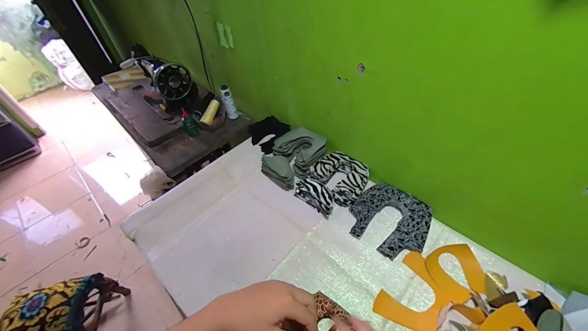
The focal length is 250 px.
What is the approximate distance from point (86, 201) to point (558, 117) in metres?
2.539

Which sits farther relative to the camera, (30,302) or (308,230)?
(30,302)

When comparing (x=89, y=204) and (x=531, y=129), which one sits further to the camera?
(x=89, y=204)

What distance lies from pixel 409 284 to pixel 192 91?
1008mm

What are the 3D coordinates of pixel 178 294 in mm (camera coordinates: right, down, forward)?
(-276, 307, 604)

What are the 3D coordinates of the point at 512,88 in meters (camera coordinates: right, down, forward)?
(0.360, -0.126, 0.416)

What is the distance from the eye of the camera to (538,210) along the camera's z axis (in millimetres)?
480

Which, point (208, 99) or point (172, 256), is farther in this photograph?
point (208, 99)

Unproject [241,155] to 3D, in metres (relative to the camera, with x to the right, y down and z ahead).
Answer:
(-0.188, -0.034, 0.905)

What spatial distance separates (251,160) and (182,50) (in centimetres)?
86.9

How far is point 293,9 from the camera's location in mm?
656

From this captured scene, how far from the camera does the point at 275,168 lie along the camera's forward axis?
78.0 centimetres

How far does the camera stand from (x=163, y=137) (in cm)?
102.0

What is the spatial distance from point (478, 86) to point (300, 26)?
1.460 ft

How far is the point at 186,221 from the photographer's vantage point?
2.433 feet

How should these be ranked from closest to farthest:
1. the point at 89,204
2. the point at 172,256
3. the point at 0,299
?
the point at 172,256, the point at 0,299, the point at 89,204

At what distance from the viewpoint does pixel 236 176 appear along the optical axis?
0.846 metres

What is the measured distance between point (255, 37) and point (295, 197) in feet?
1.827

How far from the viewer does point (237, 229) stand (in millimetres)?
723

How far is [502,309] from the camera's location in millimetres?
475

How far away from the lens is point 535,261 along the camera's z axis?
550 millimetres

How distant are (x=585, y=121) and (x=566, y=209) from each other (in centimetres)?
17.3

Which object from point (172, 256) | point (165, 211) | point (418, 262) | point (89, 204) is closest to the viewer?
point (418, 262)
